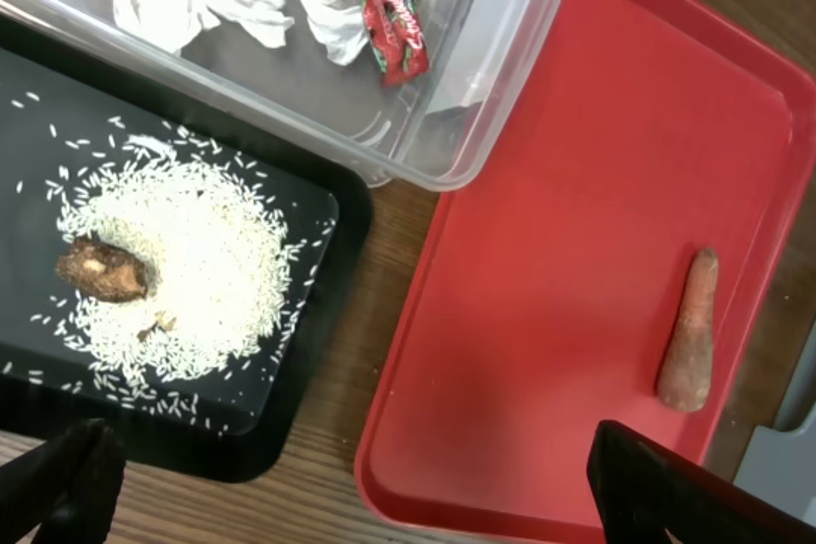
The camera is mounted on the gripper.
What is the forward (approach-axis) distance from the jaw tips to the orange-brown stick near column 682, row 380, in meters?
The orange-brown stick near column 682, row 380: 0.227 m.
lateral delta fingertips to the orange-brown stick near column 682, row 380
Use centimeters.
Best guess: 24.9 cm right.
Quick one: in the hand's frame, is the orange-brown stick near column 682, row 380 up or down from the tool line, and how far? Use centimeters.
Go 16.4 cm down.
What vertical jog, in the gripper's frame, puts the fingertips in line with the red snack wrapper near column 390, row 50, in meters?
It's 0.064 m up.
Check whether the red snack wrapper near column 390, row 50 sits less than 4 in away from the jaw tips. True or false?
false
